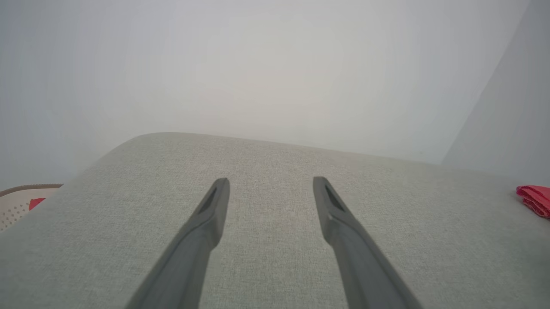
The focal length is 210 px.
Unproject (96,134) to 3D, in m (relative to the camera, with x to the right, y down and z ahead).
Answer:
(-0.622, -0.045, 0.714)

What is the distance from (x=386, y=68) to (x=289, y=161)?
18.04 inches

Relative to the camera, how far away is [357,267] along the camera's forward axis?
0.062m

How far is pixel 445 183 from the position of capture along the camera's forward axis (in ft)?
1.406

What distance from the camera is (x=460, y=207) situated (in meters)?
0.352

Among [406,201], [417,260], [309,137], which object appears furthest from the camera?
[309,137]

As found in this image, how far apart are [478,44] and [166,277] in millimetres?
903

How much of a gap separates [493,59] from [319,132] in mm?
578

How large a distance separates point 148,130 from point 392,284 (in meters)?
0.806

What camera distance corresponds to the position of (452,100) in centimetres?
67.6

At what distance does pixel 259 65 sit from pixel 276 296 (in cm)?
57.3

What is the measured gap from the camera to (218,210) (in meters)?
0.086

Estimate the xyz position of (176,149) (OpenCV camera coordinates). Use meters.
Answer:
(-0.199, 0.005, 0.424)

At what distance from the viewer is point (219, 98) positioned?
66.4 centimetres

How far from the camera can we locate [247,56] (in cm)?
61.0

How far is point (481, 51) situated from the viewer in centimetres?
61.0

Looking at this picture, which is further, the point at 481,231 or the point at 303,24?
the point at 303,24

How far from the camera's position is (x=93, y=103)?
66.5cm

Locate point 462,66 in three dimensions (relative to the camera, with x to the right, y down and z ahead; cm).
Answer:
(57.6, -25.0, 62.9)

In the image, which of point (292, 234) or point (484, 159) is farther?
point (484, 159)

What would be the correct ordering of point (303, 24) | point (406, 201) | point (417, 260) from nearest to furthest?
point (417, 260)
point (406, 201)
point (303, 24)

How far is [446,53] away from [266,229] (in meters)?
0.737
